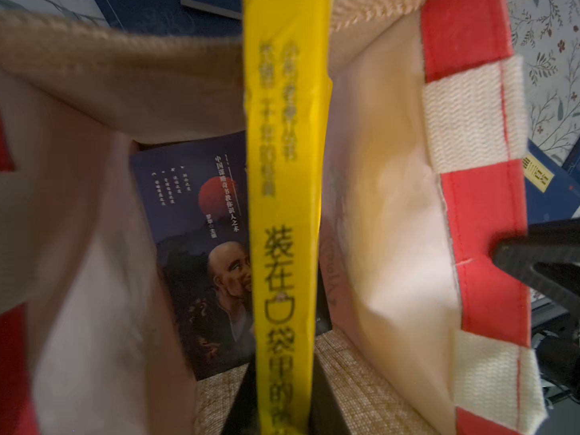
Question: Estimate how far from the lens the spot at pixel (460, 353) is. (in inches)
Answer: It's about 6.0 inches away.

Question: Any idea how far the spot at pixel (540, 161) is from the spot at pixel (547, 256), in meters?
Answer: Roughly 0.433 meters.

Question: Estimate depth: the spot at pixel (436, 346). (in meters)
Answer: 0.166 meters.

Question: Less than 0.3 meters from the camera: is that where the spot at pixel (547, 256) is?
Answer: yes

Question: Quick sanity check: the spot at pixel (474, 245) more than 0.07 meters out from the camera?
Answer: yes

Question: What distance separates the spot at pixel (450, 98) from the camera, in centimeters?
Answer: It's 11.2 centimeters away.

